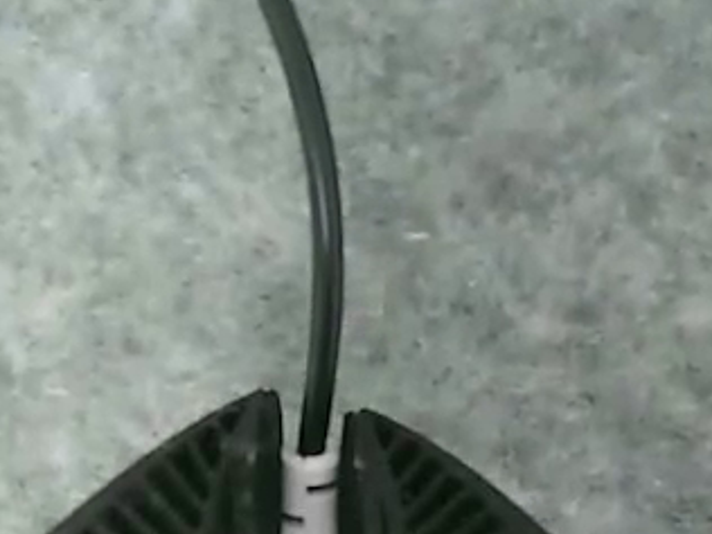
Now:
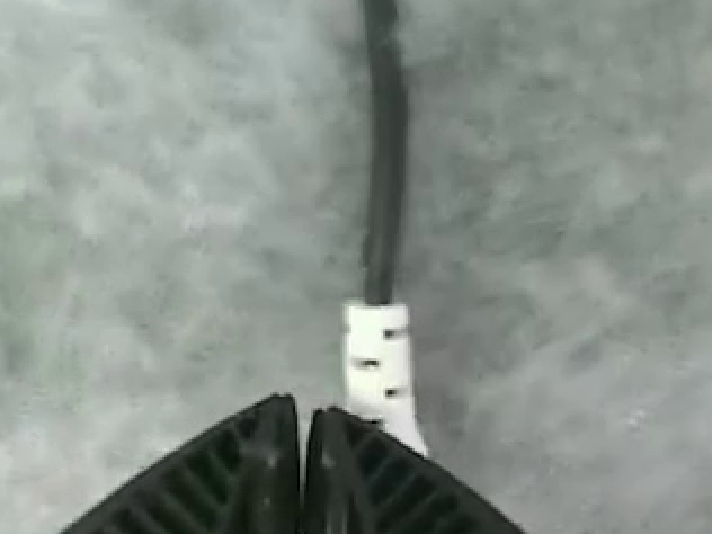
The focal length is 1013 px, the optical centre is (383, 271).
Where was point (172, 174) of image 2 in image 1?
out of view
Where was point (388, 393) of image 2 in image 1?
out of view
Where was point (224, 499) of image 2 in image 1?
on the gripper
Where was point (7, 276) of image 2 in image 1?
out of view
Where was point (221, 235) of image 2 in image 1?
out of view
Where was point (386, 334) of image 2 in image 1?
out of view
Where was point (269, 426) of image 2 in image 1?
on the gripper
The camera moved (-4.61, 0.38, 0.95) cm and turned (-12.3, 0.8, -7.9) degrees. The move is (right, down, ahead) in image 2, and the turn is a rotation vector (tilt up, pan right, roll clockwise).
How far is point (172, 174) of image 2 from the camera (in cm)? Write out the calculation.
Match in image 1: out of view, so can't triangulate
Depth ~ 12.8 cm
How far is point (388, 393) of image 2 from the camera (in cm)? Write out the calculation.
Match in image 1: out of view, so can't triangulate
Depth ~ 13.3 cm
